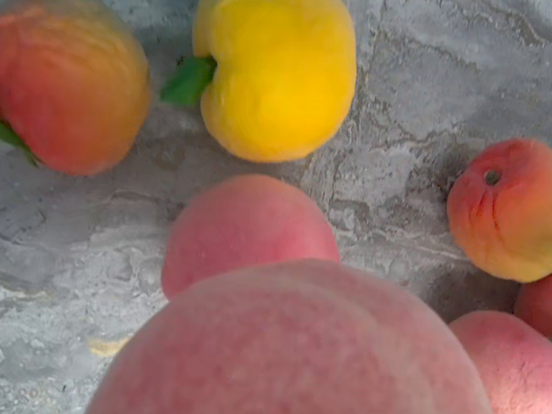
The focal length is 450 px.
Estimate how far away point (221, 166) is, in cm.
24.0
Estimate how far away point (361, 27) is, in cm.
26.3
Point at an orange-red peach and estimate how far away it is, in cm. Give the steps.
Location: (53, 81)
Edges: (13, 131), (115, 17)
Apparent size = √((115 - 13)² + (131 - 17)²) = 153 px
True size ≈ 5.5 cm
Depth = focal length × true size / apparent size = 450 × 5.5 / 153 = 16.2 cm
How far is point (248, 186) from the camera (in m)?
0.193
